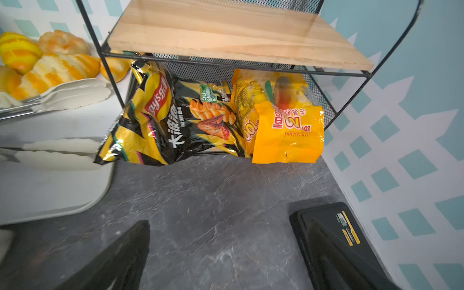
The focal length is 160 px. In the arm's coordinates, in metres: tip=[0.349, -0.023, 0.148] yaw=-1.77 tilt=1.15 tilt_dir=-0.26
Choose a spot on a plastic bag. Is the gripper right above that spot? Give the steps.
Plastic bag: at (176, 120)
Going straight down, the gripper lands at: (210, 257)
Error right in the picture ≈ -0.067 m
Error up in the picture ≈ 0.160 m
Picture right, in the arm's axes = (cos(yaw), sin(yaw)) = (cos(-1.77), sin(-1.77)) = (-0.198, -0.980)
Picture up, in the arm's axes = (-sin(yaw), cos(yaw)) = (0.980, -0.198)
Move = error right × picture right + error up × picture up = -0.067 × (-0.198, -0.980) + 0.160 × (0.980, -0.198) = (0.170, 0.034) m
New position = tip + move = (0.349, -0.023) + (0.170, 0.034) = (0.519, 0.011) m
Length of the move = √(0.170² + 0.034²) = 0.173 m
Lined up (within 0.02 m)? 0.173 ≥ 0.02, so no
